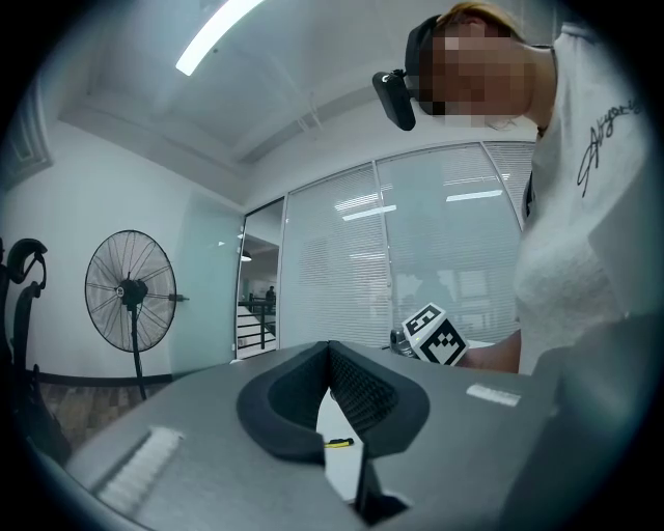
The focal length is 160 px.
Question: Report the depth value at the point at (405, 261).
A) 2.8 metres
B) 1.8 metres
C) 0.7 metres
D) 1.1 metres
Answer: D)

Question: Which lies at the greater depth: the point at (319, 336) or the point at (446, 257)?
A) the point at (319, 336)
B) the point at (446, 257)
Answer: A)

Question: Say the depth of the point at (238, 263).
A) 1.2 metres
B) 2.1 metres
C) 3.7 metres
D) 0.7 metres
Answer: B)

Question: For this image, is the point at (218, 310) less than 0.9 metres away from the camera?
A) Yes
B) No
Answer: B)

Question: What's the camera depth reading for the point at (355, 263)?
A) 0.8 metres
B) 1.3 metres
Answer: B)

